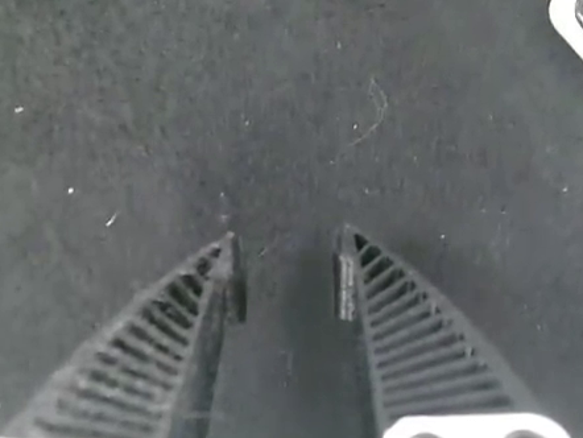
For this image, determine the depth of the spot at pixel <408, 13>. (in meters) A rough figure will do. 0.14 meters or so.
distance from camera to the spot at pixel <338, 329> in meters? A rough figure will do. Roughly 0.14 meters from the viewpoint.
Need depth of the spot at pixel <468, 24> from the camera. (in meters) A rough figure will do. Depth: 0.15 meters.
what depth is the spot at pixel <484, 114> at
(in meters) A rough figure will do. It's 0.15 meters away.
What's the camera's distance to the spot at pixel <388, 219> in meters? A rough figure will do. I'd say 0.15 meters.
